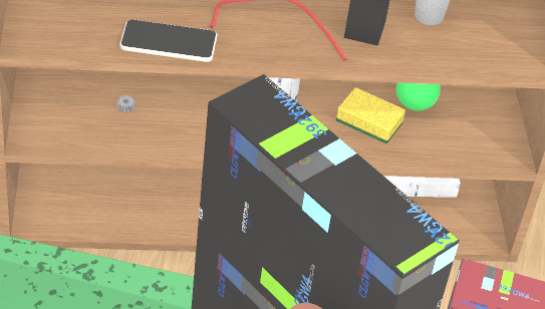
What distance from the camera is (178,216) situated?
2.341 metres

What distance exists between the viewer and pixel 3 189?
2.177 metres

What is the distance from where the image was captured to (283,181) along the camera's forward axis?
94.8 cm

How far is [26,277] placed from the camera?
123.4 centimetres

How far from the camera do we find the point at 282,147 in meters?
0.955

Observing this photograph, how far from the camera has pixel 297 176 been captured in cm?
93.7

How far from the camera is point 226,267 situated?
107.1 centimetres

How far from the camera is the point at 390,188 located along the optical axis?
3.074ft

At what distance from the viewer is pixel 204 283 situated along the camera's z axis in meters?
1.114
